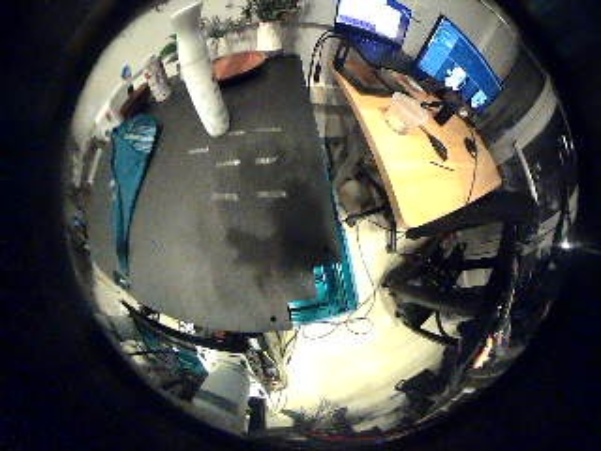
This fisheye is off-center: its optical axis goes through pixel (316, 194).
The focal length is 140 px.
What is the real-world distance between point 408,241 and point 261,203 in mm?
1239

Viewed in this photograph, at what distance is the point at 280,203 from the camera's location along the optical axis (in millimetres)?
212

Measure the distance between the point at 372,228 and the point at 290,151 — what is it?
101.0cm

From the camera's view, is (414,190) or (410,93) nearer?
(414,190)

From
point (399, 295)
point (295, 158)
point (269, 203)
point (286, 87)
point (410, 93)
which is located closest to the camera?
point (269, 203)

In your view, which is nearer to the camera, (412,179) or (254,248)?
(254,248)

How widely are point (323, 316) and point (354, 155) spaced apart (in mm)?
592

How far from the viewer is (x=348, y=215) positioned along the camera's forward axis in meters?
0.97

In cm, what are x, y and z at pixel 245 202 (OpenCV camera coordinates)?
(-11.6, 1.8, 20.1)

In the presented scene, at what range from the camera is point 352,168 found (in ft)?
2.33

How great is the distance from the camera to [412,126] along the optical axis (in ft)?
1.03

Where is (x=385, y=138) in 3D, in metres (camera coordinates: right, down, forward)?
(0.172, -0.136, 0.335)

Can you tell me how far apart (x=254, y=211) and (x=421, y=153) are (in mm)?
444

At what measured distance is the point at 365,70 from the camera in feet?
1.66

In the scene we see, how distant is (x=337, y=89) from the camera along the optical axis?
71.4 cm

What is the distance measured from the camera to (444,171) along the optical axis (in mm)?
343

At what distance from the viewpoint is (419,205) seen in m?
0.28

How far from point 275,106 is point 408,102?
0.37 m

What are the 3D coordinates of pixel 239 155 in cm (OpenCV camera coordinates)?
(-14.6, -6.4, 23.0)

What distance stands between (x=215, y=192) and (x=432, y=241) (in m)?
1.34

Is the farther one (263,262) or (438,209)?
(438,209)

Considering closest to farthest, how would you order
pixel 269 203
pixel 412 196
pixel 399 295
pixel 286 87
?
pixel 269 203 → pixel 412 196 → pixel 286 87 → pixel 399 295

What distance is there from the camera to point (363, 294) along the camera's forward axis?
853mm
